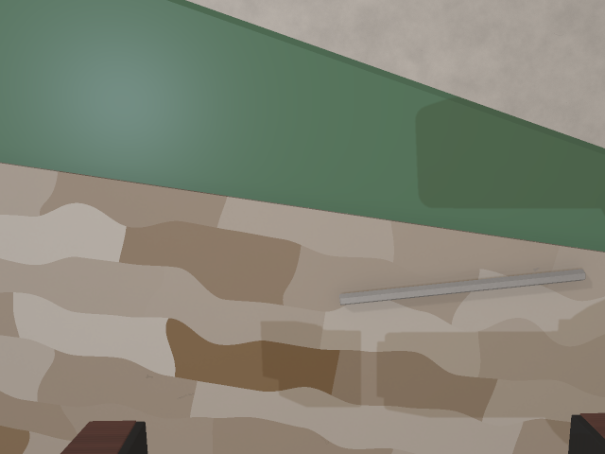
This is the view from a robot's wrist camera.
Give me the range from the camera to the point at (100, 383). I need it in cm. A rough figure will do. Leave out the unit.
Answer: 16
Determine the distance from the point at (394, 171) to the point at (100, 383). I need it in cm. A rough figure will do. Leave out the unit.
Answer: 11
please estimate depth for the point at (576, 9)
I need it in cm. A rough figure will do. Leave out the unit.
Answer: 84
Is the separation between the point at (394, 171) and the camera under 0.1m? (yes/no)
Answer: No.
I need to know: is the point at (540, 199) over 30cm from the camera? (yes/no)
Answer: No.
